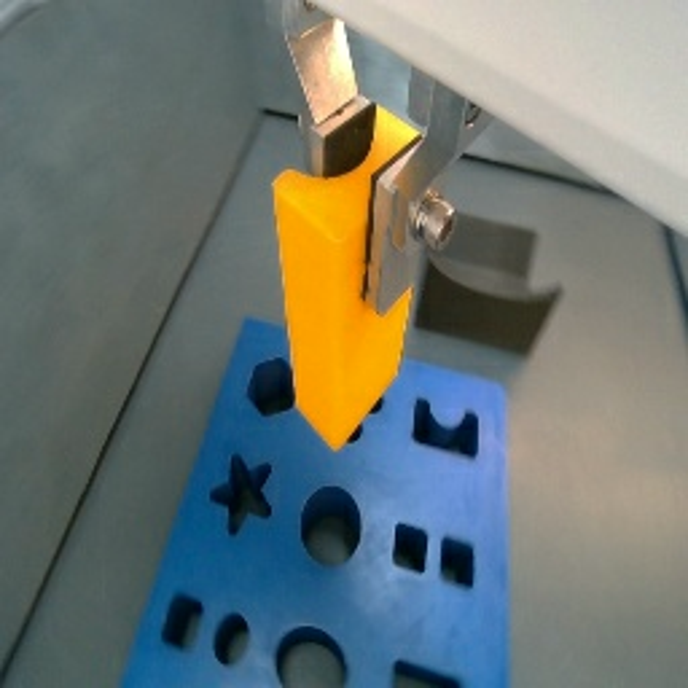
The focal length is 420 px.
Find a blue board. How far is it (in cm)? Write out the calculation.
Position in the image: (388, 552)
Opposite edges: (181, 503), (506, 503)
Apparent size = 506 - 181 = 325 px
Physical size: about 23.2 cm
Depth = focal length * physical size / apparent size = 420 * 23.2 / 325 = 30.0 cm
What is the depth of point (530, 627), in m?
0.312
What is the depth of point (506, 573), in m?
0.281
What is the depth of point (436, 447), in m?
0.351
